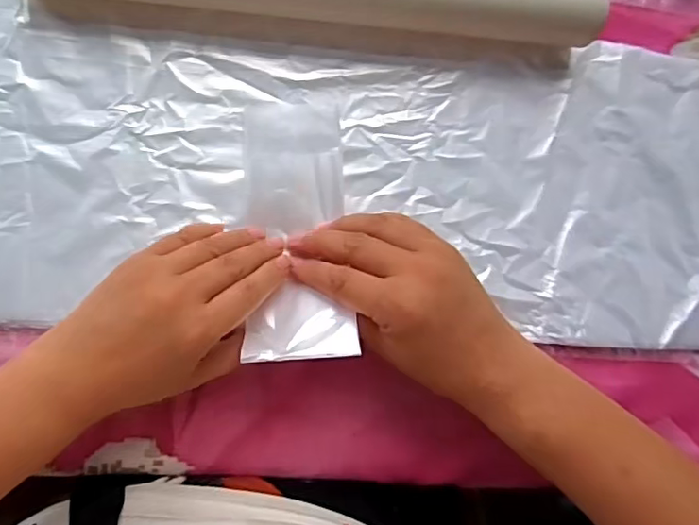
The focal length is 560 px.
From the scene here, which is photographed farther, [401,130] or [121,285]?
[401,130]

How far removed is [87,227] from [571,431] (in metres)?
0.28

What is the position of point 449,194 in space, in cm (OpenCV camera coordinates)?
(6.0, -4.5, 36.8)

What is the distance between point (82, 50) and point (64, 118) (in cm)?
4.5

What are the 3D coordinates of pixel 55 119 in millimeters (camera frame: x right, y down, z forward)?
(-181, -87, 310)

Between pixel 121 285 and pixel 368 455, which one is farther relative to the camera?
pixel 368 455

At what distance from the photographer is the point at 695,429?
0.40 meters

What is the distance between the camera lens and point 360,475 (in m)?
0.35

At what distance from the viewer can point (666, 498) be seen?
308mm

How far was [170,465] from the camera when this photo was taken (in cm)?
33.1

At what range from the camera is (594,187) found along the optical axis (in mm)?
387

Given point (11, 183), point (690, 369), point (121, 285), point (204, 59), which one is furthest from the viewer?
point (690, 369)

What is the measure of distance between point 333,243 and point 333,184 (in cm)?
4.5

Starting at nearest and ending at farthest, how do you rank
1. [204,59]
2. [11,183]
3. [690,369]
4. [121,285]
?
[121,285]
[11,183]
[204,59]
[690,369]

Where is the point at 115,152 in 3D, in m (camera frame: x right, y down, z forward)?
(-0.144, -0.067, 0.318)

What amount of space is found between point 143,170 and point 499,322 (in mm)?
221

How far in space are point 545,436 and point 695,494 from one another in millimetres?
70

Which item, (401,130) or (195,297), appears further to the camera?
(401,130)

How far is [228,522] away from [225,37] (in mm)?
284

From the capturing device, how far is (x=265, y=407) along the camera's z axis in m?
0.34

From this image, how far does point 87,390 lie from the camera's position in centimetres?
26.3

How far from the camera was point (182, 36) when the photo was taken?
0.33 metres

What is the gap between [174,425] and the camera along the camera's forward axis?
329mm
